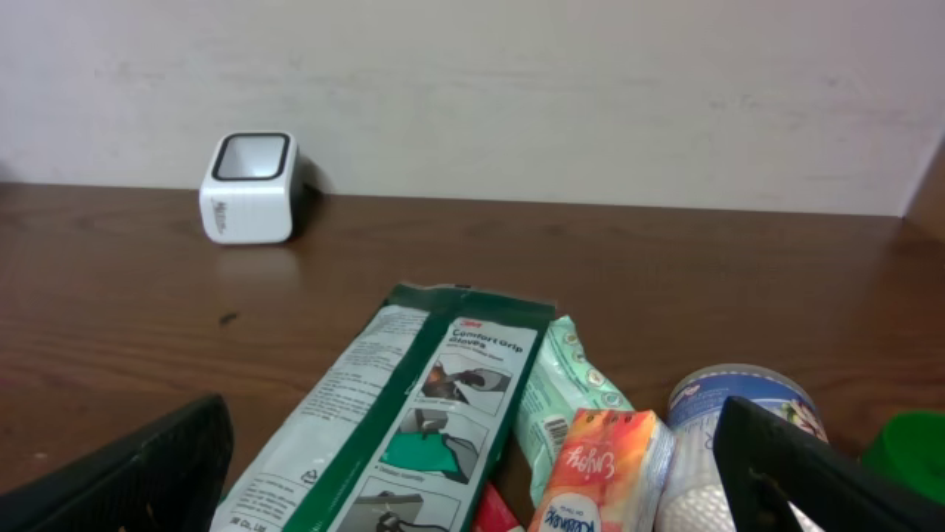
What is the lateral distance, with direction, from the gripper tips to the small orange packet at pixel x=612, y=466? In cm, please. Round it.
7 centimeters to the right, roughly.
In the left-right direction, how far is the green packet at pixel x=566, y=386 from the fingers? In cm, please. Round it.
6 centimeters to the right to line up with the green packet at pixel x=566, y=386.
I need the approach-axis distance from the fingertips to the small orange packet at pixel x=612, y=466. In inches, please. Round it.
Around 4 inches to go.
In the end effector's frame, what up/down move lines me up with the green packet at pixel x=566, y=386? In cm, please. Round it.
The up/down move of the end effector in its own frame that lines it up with the green packet at pixel x=566, y=386 is 13 centimeters down.
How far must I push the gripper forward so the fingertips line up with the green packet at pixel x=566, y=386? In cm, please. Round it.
Something like 17 centimeters.
